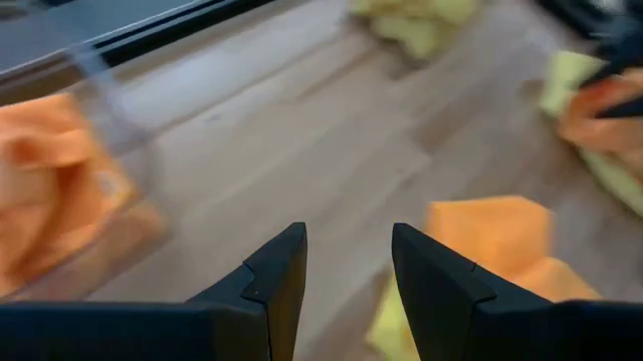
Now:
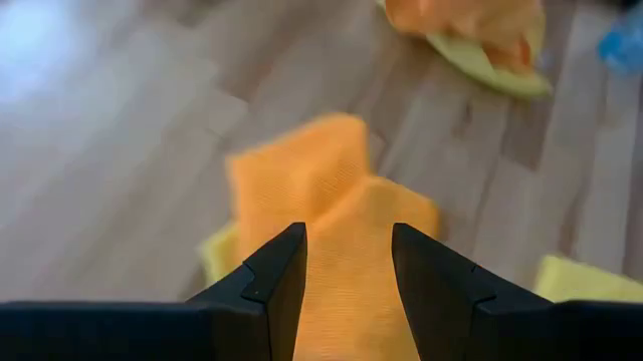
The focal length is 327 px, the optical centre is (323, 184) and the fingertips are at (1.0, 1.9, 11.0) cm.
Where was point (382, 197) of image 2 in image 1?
[563, 278]
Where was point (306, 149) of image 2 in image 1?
[498, 217]
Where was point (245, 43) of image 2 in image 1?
[435, 107]
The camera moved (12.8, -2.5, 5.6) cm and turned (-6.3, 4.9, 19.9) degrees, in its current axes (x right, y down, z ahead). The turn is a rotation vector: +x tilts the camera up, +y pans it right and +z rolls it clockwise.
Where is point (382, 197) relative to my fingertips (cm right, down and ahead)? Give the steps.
Match in image 1: (563, 278)
Lens distortion: small
Without the rotation = (563, 278) rotated by (6.3, -4.9, -19.9) degrees = (531, 161)
Parallax in x = 531 - 382 = 149 px
Pixels from centre = 531 - 323 = 208 px
Depth = (focal length · move right - pixels from centre · move ahead) / parallax = (327 · 12.8 - 208 · 5.6) / 149 = (4185.6 - 1164.8) / 149 = 3020.8 / 149 = 20.3 cm
Right of the camera = (x - centre x) · depth / focal length = (382 - 323) · 20.3 / 327 = 3.7 cm
Down from the camera = (y - centre y) · depth / focal length = (197 - 184) · 20.3 / 327 = 0.8 cm
From the fingertips = (right, down, depth) - fingertips = (3.7, 0.8, 20.3) - (1.0, 1.9, 11.0) = (2.7, -1.1, 9.3) cm
Would closing now pinch that exact spot? no
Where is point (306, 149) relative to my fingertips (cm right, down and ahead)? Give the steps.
Match in image 1: (498, 217)
Lens distortion: small
Without the rotation = (498, 217) rotated by (6.3, -4.9, -19.9) degrees = (459, 126)
Parallax in x = 459 - 306 = 153 px
Pixels from centre = 459 - 323 = 136 px
Depth = (focal length · move right - pixels from centre · move ahead) / parallax = (327 · 12.8 - 136 · 5.6) / 153 = (4185.6 - 761.6) / 153 = 3424 / 153 = 22.4 cm
Right of the camera = (x - centre x) · depth / focal length = (306 - 323) · 22.4 / 327 = -1.2 cm
Down from the camera = (y - centre y) · depth / focal length = (149 - 184) · 22.4 / 327 = -2.4 cm
From the fingertips = (right, down, depth) - fingertips = (-1.2, -2.4, 22.4) - (1.0, 1.9, 11.0) = (-2.2, -4.3, 11.4) cm
Would closing now pinch that exact spot? no
